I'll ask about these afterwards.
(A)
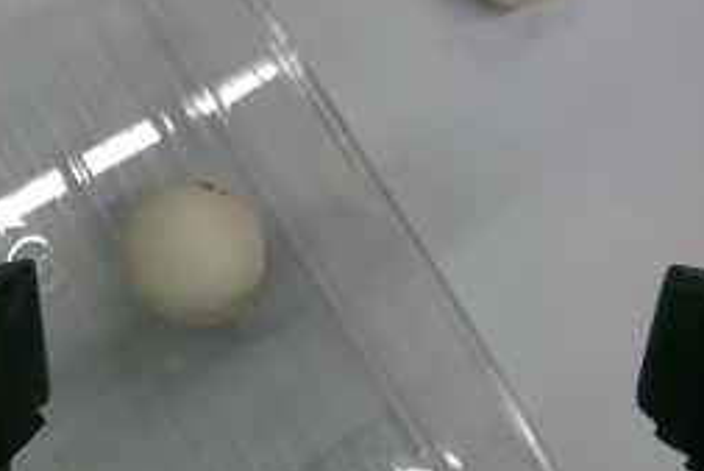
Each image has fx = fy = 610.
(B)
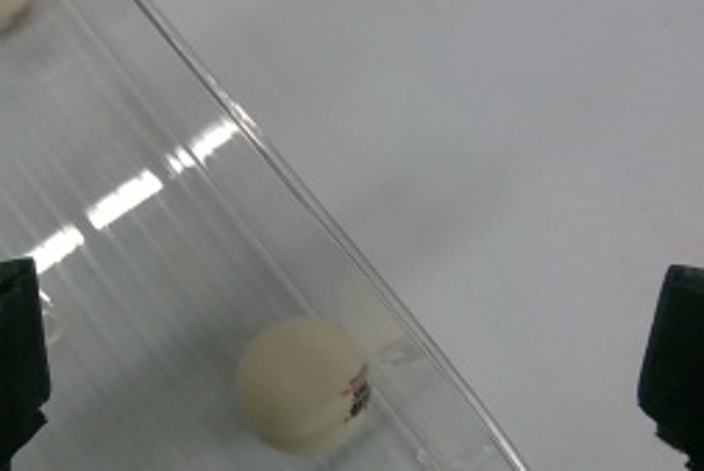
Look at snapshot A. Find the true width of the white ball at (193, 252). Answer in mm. 41
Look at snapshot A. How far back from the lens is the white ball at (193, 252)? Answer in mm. 169
